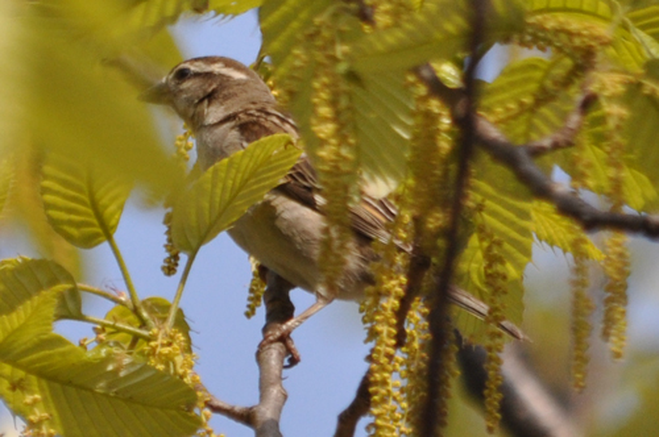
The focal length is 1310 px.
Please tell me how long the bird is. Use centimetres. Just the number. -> 13.5
